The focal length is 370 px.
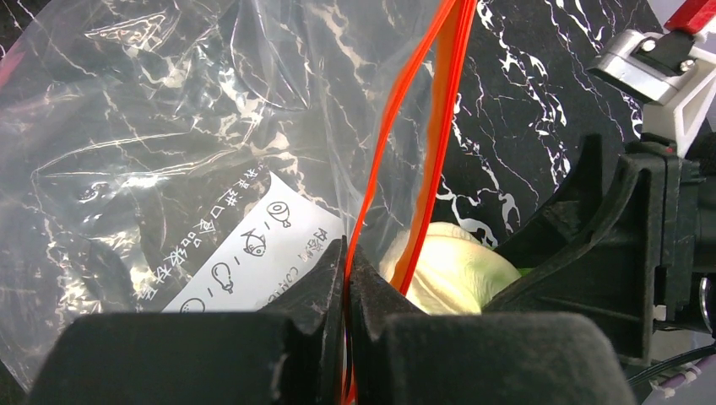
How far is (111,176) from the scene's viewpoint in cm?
22.7

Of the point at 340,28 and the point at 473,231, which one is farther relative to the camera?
the point at 473,231

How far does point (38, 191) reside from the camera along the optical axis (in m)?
0.21

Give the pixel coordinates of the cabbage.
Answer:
[447, 270]

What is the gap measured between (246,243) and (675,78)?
0.26 metres

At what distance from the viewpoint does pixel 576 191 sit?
263 mm

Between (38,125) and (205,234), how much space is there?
0.12m

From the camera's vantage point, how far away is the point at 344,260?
120mm

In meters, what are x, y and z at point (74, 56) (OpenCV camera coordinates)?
(-0.175, -0.094, 0.227)

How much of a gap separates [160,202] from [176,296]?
62 mm

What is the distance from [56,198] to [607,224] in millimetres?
300

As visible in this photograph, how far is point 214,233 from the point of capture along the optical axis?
0.24 metres

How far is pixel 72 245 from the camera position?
0.709 ft

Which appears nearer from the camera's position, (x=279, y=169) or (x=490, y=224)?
(x=279, y=169)

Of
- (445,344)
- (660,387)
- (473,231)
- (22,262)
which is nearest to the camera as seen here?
(445,344)

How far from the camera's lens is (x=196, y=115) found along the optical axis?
0.814 ft

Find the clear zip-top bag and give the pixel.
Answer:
(169, 126)

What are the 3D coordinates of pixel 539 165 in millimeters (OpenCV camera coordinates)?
(181, -39, 348)

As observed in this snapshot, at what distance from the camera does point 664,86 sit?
0.591 feet
